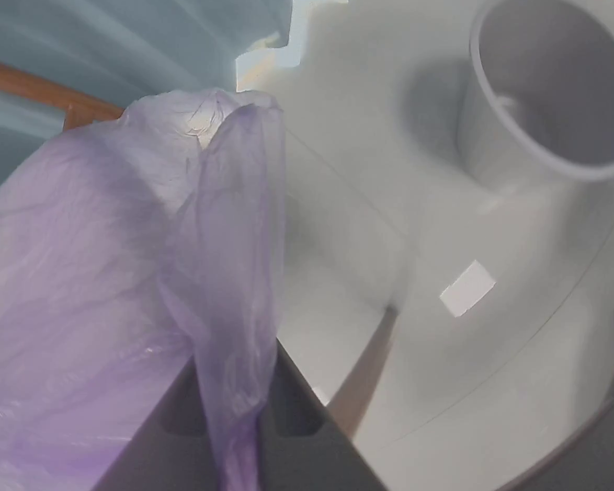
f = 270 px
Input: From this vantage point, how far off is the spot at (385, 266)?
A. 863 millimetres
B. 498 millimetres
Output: B
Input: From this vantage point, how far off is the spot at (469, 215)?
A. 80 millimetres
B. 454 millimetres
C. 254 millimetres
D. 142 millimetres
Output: B
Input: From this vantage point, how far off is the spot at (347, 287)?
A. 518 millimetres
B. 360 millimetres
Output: A
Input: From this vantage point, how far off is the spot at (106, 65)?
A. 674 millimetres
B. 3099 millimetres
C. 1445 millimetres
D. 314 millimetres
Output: D
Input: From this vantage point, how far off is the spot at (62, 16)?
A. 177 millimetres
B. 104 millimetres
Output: A
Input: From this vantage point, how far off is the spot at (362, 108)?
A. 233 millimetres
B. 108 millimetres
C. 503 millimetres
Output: C
